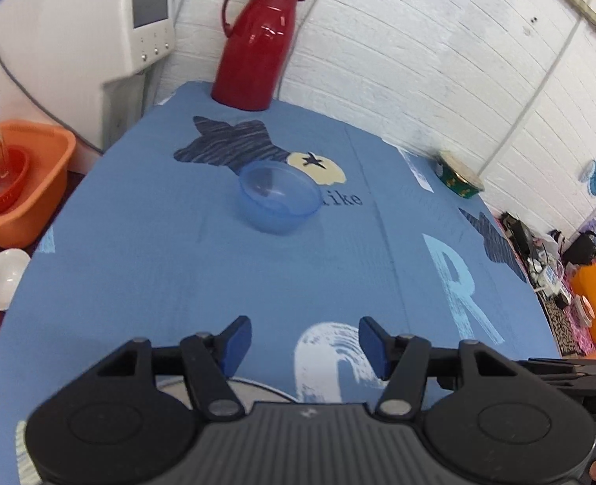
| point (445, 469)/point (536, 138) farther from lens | point (536, 138) |
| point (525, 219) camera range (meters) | 0.953 |
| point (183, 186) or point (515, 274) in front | point (183, 186) |
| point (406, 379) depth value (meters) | 0.069 |
